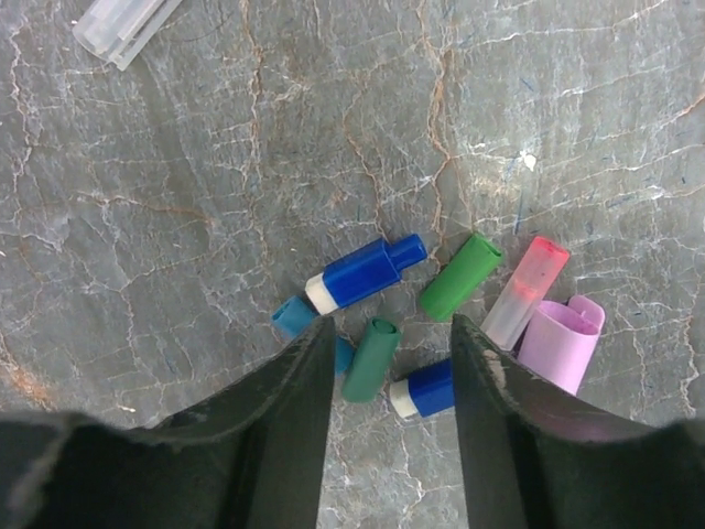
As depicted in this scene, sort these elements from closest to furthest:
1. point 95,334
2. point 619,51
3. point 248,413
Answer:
point 248,413, point 619,51, point 95,334

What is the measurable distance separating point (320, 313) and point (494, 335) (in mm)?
60

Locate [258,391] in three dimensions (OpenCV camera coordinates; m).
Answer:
(-0.017, 0.024, 0.091)

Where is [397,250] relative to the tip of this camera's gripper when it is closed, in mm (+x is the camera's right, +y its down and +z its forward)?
(2, -23, 2)

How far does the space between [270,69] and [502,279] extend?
9.9 cm

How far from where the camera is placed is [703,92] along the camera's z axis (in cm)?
13.2

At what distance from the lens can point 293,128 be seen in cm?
14.7

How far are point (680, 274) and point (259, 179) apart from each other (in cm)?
14.6

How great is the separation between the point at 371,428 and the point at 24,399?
0.135 meters

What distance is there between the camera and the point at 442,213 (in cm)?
15.3

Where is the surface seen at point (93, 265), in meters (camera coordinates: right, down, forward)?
(-0.088, 0.000, 0.171)

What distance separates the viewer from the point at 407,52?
0.136 m

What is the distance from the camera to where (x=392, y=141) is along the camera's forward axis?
0.480 ft

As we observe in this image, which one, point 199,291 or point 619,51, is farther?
point 199,291

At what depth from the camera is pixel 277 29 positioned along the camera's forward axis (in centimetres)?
13.7

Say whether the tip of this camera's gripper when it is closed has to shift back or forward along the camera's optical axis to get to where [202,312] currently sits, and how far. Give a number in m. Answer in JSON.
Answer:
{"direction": "forward", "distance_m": 0.026}

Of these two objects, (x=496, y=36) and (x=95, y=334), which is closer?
(x=496, y=36)

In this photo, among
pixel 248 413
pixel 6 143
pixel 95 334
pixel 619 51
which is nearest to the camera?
pixel 248 413

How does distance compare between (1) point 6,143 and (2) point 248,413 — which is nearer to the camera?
(2) point 248,413

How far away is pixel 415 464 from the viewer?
0.637 feet

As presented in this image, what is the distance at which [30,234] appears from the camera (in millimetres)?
168

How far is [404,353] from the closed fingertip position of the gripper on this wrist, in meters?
0.030

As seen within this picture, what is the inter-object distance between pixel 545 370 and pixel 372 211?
78 mm

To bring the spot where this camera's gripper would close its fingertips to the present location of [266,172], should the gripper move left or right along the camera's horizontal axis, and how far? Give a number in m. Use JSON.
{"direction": "left", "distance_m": 0.040}

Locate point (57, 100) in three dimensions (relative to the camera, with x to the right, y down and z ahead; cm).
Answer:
(-8.8, -4.9, 15.1)

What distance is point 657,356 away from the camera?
0.547 feet

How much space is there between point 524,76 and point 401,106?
3.7cm
